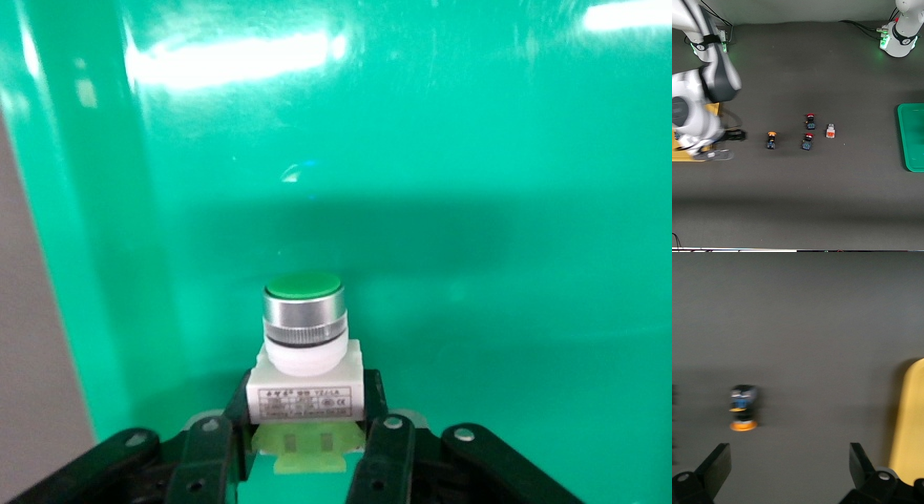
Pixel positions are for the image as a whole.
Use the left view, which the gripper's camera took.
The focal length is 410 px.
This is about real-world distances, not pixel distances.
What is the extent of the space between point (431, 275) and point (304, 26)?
0.319 feet

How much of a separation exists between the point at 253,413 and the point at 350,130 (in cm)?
10.0

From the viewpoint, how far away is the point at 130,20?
0.129 meters

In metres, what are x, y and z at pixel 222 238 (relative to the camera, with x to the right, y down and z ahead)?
(-0.043, -0.007, 0.148)

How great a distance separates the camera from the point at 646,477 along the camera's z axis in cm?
18.3

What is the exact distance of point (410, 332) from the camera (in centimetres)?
16.1

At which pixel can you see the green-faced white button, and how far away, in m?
(303, 353), 0.132 m

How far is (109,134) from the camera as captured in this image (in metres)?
0.126

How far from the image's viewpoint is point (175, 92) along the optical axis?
0.135 metres

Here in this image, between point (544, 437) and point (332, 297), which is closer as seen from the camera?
point (332, 297)

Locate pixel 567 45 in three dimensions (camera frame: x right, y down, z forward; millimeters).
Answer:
(77, -71, 135)

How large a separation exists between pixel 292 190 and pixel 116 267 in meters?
0.063

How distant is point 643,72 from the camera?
138 mm

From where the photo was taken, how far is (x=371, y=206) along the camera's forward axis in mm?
148

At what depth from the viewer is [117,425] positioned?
13.3cm

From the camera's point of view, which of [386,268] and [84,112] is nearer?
[84,112]

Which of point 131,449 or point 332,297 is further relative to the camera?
point 332,297

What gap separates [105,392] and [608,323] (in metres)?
0.187
